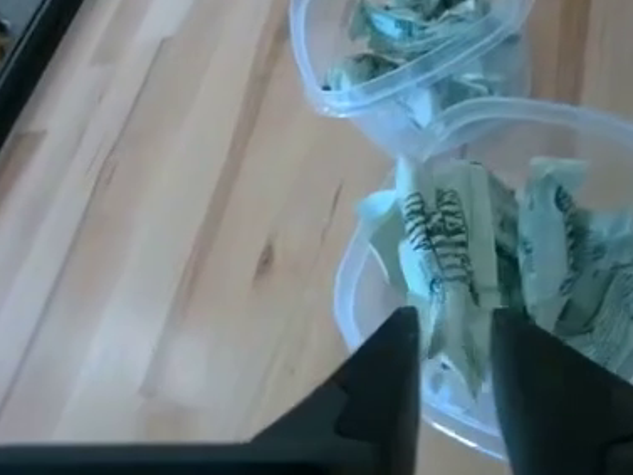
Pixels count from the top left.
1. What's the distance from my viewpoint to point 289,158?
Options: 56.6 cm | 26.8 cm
26.8 cm
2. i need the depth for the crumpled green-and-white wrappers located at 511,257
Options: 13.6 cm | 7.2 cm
13.6 cm
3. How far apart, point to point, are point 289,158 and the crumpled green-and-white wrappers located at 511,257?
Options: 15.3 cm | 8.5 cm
15.3 cm
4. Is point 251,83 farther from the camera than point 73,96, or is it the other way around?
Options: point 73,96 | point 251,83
point 73,96
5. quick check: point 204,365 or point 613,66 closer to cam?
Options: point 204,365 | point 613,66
point 613,66
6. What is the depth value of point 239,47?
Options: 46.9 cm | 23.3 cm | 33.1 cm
33.1 cm
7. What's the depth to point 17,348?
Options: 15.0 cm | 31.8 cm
31.8 cm
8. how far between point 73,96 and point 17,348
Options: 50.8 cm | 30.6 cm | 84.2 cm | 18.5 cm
18.5 cm
